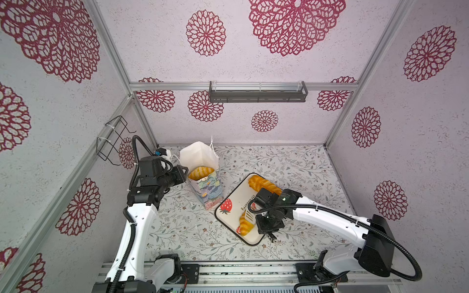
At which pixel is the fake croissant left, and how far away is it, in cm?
(199, 172), 93.4 cm
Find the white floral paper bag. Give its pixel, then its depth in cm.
(203, 167), 94.5 cm
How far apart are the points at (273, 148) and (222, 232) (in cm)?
64.7
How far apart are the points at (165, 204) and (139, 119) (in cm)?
53.2
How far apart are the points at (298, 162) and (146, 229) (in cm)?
94.7
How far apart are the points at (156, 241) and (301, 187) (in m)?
0.80
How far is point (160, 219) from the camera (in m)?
0.91
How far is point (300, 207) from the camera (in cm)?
52.3
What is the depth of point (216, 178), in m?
0.82
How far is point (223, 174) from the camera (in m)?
1.09
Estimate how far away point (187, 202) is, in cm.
97.3
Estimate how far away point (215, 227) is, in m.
0.89
